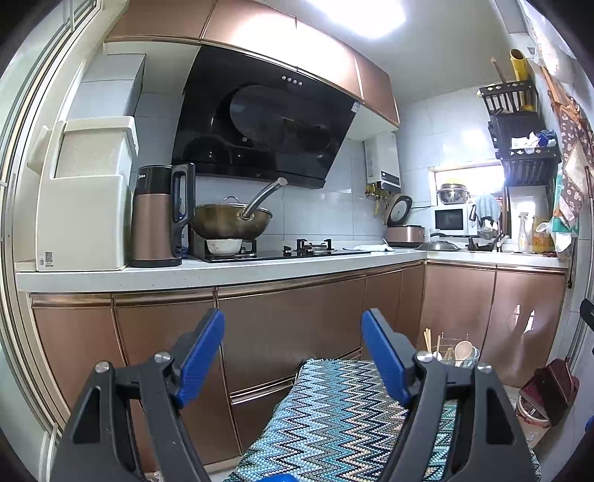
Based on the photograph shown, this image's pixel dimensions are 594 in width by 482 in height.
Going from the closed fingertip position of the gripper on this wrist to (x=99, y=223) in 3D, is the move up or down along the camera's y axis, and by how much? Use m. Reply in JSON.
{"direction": "up", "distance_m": 0.092}

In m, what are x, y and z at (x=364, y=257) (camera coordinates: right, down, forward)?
(0.263, 0.029, 0.823)

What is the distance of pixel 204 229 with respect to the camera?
2.438ft

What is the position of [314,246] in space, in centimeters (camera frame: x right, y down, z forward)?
(9.9, -1.6, 109.7)

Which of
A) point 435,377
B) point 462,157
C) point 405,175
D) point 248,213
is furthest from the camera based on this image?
point 405,175

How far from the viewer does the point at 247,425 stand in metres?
0.571

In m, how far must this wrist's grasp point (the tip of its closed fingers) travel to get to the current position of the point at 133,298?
0.461

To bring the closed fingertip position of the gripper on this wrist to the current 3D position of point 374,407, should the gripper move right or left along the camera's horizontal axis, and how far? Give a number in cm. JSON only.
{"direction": "right", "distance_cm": 19.9}

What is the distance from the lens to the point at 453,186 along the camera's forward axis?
4.687ft

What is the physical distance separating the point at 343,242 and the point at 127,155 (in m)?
1.389

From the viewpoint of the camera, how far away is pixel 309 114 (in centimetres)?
96.6

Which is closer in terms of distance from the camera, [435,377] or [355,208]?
[435,377]

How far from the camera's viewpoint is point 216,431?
1.687ft

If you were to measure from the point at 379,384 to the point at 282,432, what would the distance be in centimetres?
30.9

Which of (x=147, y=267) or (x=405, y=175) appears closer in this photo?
(x=147, y=267)

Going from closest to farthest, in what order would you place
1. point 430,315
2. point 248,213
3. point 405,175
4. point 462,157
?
1. point 248,213
2. point 430,315
3. point 462,157
4. point 405,175

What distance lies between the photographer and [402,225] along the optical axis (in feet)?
5.344

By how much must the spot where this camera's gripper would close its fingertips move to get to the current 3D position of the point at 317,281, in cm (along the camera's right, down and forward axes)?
(7.4, 6.5, 57.9)

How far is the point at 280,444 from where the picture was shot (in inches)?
13.25

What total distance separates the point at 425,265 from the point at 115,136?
1.499m

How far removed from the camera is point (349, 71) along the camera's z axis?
1013mm

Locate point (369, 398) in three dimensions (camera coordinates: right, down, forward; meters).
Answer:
(0.196, 0.388, 0.477)

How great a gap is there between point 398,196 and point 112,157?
180.1cm

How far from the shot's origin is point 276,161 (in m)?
1.111

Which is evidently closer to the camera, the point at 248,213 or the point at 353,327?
the point at 248,213

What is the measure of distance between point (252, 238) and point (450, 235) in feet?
4.919

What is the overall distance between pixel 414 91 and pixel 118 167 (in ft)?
7.187
